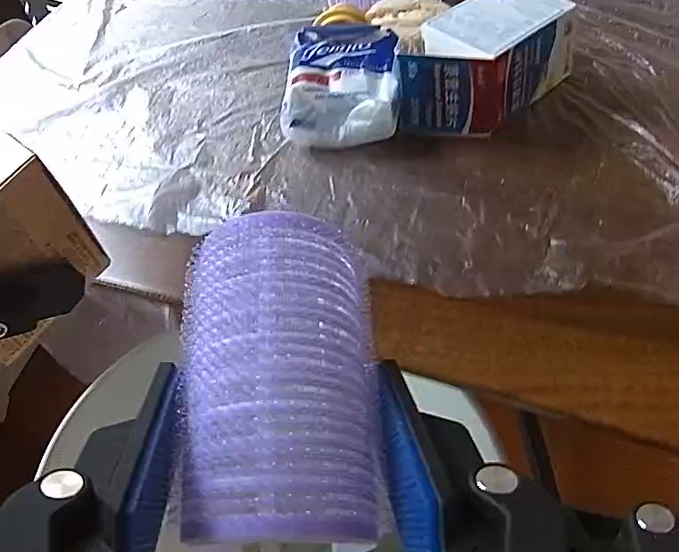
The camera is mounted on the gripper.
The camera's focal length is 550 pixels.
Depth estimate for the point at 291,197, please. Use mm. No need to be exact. 248
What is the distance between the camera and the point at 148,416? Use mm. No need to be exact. 94
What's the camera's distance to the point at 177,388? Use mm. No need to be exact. 108
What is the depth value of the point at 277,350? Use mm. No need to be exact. 103
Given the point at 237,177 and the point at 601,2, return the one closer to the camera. point at 237,177
